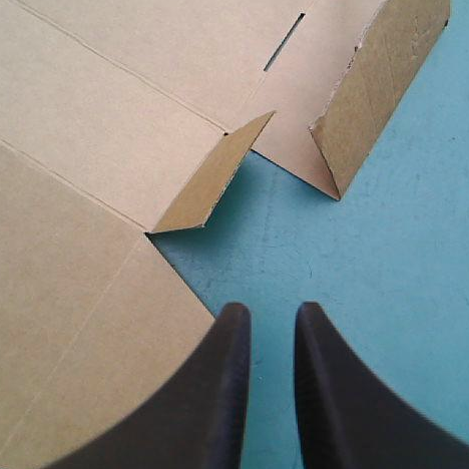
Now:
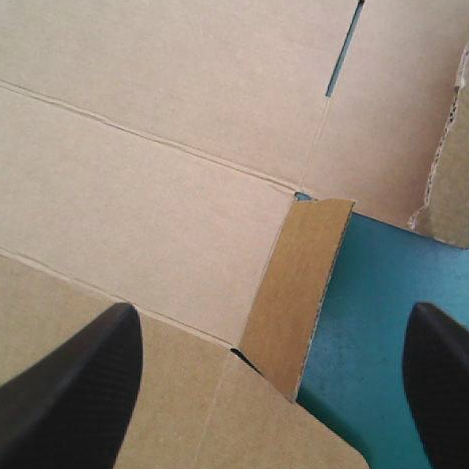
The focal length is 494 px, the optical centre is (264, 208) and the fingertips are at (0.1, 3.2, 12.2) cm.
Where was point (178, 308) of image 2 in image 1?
[108, 193]
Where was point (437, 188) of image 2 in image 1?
[331, 110]
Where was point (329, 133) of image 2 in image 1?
[259, 97]
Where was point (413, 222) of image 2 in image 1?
[312, 126]
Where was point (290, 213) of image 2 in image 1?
[217, 145]
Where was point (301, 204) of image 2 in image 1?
[227, 138]
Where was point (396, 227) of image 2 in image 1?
[294, 175]
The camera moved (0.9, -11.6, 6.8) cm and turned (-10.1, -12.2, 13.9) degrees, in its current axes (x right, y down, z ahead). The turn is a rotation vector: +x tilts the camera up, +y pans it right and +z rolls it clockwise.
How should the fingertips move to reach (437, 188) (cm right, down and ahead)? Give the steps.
In image 1: (331, 110)
Lens distortion: small
Corrected for the turn = (331, 110) rotated by (10.1, 12.2, -13.9) degrees = (409, -20)
Parallax in y = -20 - 188 = -208 px
Pixels from centre = -20 - 208 = -228 px
Depth = (focal length * move down - pixels from centre * move ahead) / parallax = (494 * (-11.6) - (-228) * 6.8) / (-208) = (-5730.4 - (-1550.4)) / (-208) = -4180 / (-208) = 20.1 cm
Right of the camera = (x - centre x) * depth / focal length = (437 - 264) * 20.1 / 494 = 7.0 cm
Down from the camera = (y - centre y) * depth / focal length = (188 - 208) * 20.1 / 494 = -0.8 cm
From the fingertips = (right, down, depth) - fingertips = (7.0, -0.8, 20.1) - (0.1, 3.2, 12.2) = (6.9, -4.0, 7.9) cm
Would the fingertips close on that exact spot? no
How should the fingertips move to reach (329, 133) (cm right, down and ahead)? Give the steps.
In image 1: (259, 97)
Lens distortion: small
Corrected for the turn = (259, 97) rotated by (10.1, 12.2, -13.9) degrees = (328, -10)
Parallax in y = -10 - 133 = -143 px
Pixels from centre = -10 - 208 = -218 px
Depth = (focal length * move down - pixels from centre * move ahead) / parallax = (494 * (-11.6) - (-218) * 6.8) / (-143) = (-5730.4 - (-1482.4)) / (-143) = -4248 / (-143) = 29.7 cm
Right of the camera = (x - centre x) * depth / focal length = (329 - 264) * 29.7 / 494 = 3.9 cm
Down from the camera = (y - centre y) * depth / focal length = (133 - 208) * 29.7 / 494 = -4.5 cm
From the fingertips = (right, down, depth) - fingertips = (3.9, -4.5, 29.7) - (0.1, 3.2, 12.2) = (3.8, -7.7, 17.5) cm
Would the fingertips close on that exact spot? no
